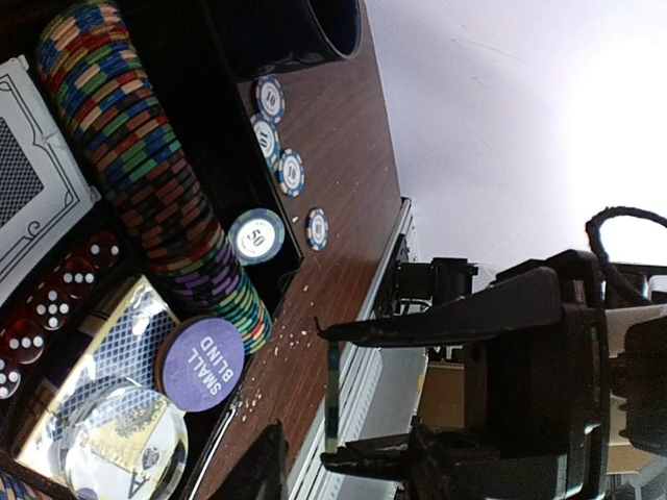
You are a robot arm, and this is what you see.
Based on this photo, what's the distance between the surface at [291, 309] and the dark blue cup at [297, 31]? Measure in centimetres. 21.6 cm
is the dark blue cup at [297, 31] further away than 30 cm from cam nope
Would you say the surface at [245, 303] lies more than 10 cm from where the camera is? yep
I need the actual distance from the surface at [496, 238] to the surface at [245, 303], not the on-screen one. Measure in centimetres. 67.5 cm
Determine the distance from the surface at [625, 102] to the surface at [516, 168]. Measure in centimetres. 25.8 cm
Now determine: the surface at [625, 102] or the surface at [291, 309], which is farther from the camera? the surface at [625, 102]
At what distance from the camera does the surface at [516, 168] appear? Measure in centimetres. 60.3 cm
Depth estimate for the surface at [496, 238], please. Measure in centimetres. 71.9 cm
